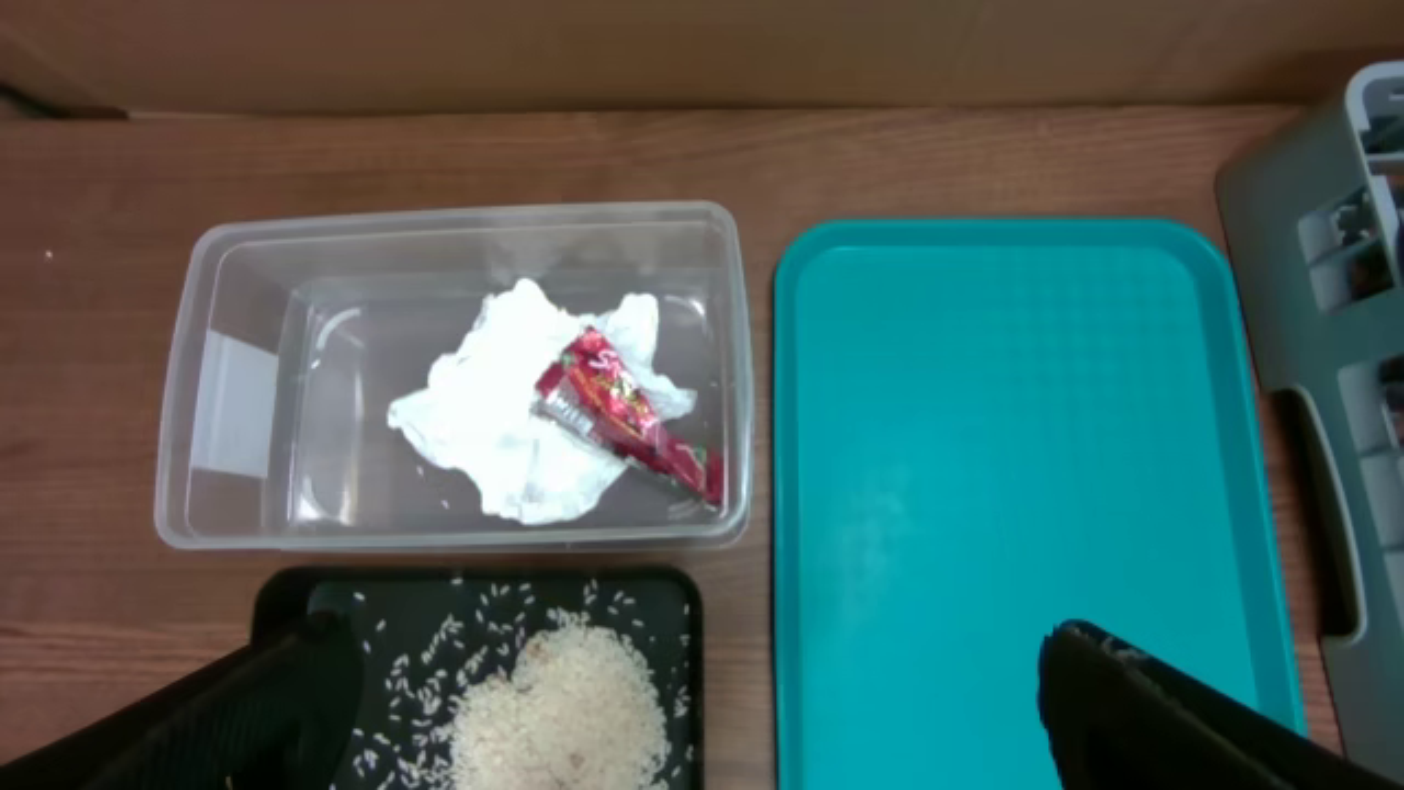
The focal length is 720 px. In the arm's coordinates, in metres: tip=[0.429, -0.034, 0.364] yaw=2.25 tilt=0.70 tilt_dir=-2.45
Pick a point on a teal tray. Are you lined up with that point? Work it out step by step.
Teal tray: at (1021, 486)
Spot straight below the gripper: (710, 588)
Gap right in the picture ≈ 0.201 m
Gap up in the picture ≈ 0.064 m
Picture right, in the arm's axes = (cos(yaw), sin(yaw)) = (cos(2.25), sin(2.25)) = (-0.628, 0.778)
Picture up, in the arm's axes = (-sin(yaw), cos(yaw)) = (-0.778, -0.628)
Move = gap right × picture right + gap up × picture up = 0.201 × (-0.628, 0.778) + 0.064 × (-0.778, -0.628) = (-0.176, 0.116) m
New position = tip + move = (0.429, -0.034) + (-0.176, 0.116) = (0.253, 0.082) m
Distance to move = √((-0.176)² + 0.116²) = 0.211 m
Lined up (within 0.02 m)? 0.211 ≥ 0.02, so no
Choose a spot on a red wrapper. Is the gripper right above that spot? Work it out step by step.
Red wrapper: at (593, 402)
Spot straight below the gripper: (710, 588)
Gap right in the picture ≈ -0.070 m
Gap up in the picture ≈ 0.109 m
Picture right, in the arm's axes = (cos(yaw), sin(yaw)) = (cos(2.25), sin(2.25)) = (-0.628, 0.778)
Picture up, in the arm's axes = (-sin(yaw), cos(yaw)) = (-0.778, -0.628)
Move = gap right × picture right + gap up × picture up = -0.070 × (-0.628, 0.778) + 0.109 × (-0.778, -0.628) = (-0.041, -0.123) m
New position = tip + move = (0.429, -0.034) + (-0.041, -0.123) = (0.388, -0.157) m
Distance to move = √((-0.041)² + (-0.123)²) = 0.130 m
Lined up (within 0.02 m)? 0.130 ≥ 0.02, so no
